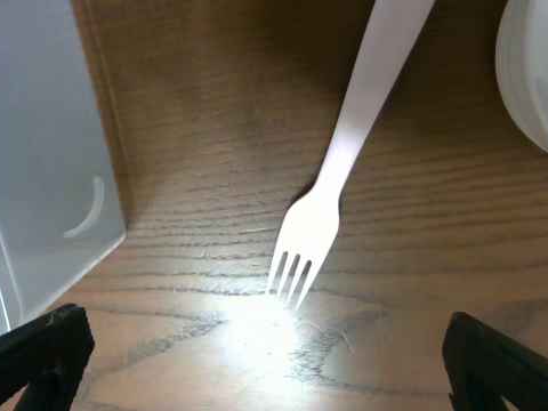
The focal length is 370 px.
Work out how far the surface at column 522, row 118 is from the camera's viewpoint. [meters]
From where the picture was taken, the surface at column 522, row 118 is about 0.140 m away.
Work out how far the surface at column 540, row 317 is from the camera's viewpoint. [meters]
From where the picture was taken, the surface at column 540, row 317 is about 0.180 m away.
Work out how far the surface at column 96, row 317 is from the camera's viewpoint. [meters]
From where the picture was taken, the surface at column 96, row 317 is about 0.203 m away.
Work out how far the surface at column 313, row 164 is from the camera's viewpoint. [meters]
From where the picture was taken, the surface at column 313, row 164 is about 0.173 m away.
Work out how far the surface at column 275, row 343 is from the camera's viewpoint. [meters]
From where the picture was taken, the surface at column 275, row 343 is about 0.196 m away.
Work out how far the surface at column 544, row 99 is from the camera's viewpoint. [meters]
From where the picture was taken, the surface at column 544, row 99 is about 0.159 m away.
